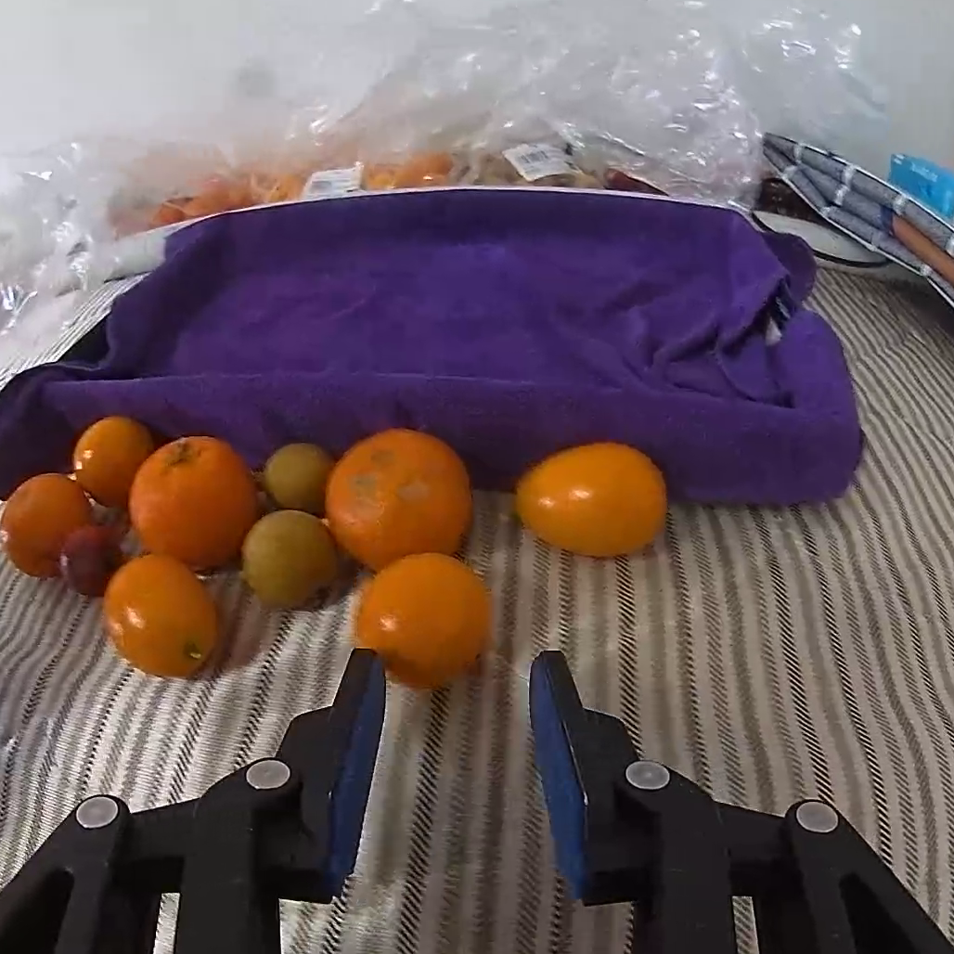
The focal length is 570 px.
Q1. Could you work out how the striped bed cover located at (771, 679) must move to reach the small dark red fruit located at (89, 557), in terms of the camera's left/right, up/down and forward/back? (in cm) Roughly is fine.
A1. 20 centimeters to the left, then 3 centimeters up, then 3 centimeters forward

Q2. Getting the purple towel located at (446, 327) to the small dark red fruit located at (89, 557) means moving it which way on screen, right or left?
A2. Left

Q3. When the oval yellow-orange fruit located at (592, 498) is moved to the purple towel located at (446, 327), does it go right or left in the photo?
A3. Left

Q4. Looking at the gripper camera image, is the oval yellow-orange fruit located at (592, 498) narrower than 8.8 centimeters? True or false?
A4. True

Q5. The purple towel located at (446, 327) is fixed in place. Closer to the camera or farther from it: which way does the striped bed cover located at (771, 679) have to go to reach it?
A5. Farther

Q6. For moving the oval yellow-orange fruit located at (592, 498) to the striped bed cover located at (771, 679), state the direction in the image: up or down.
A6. Down

